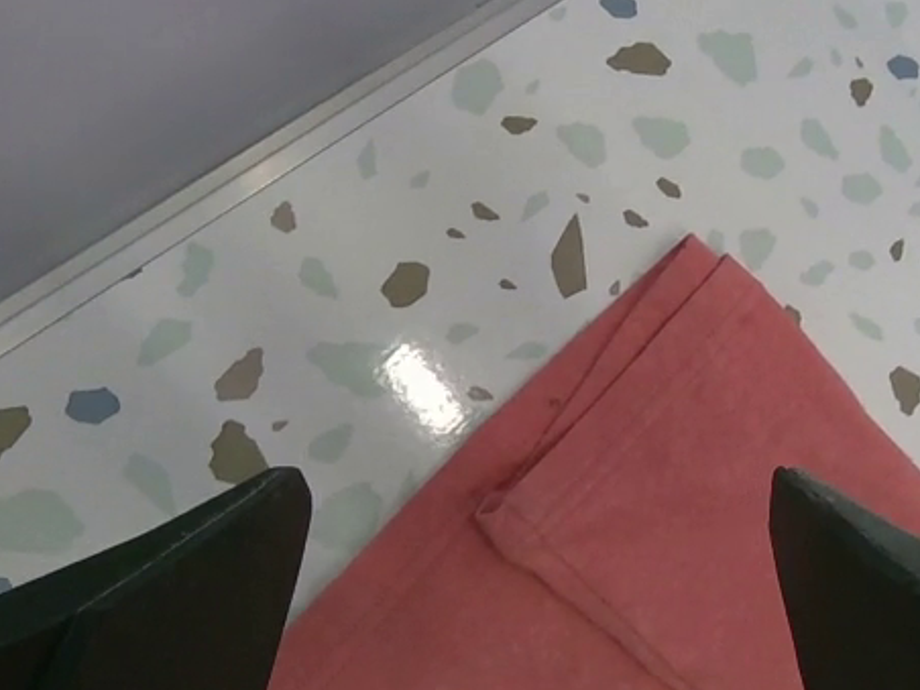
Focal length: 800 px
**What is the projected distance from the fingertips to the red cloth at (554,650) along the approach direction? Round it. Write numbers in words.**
one inch

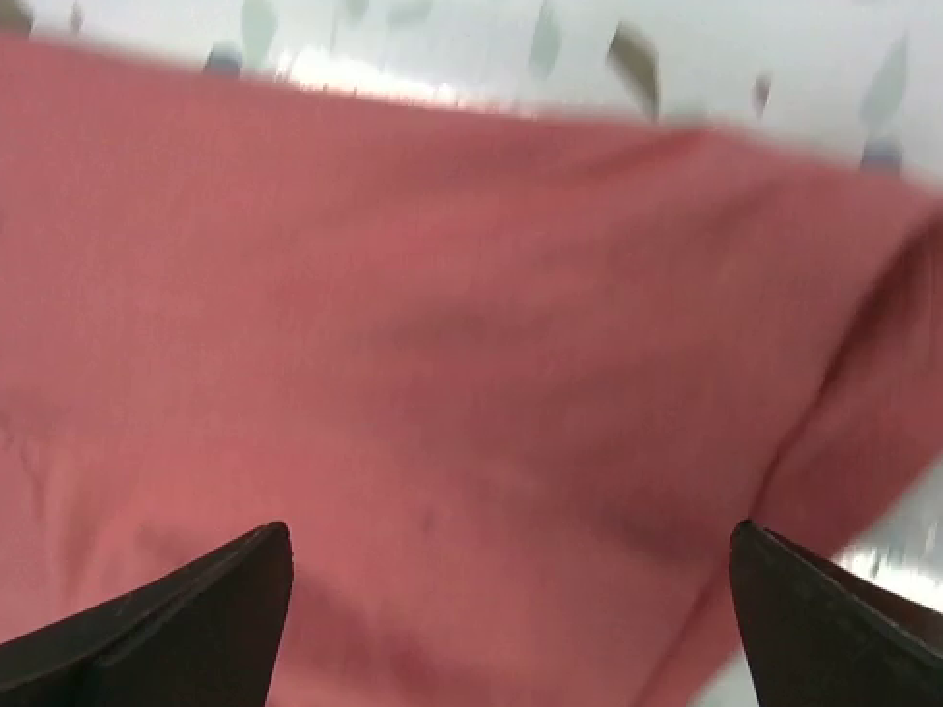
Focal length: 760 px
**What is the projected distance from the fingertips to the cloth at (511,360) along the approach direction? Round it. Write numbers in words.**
two inches

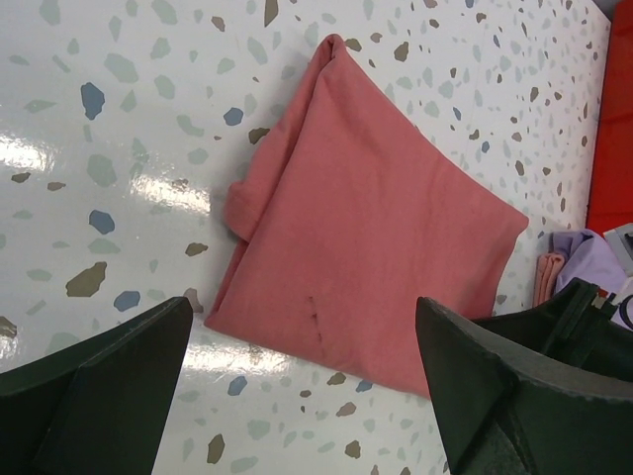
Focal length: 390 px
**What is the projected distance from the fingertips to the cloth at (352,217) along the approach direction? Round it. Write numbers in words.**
five inches

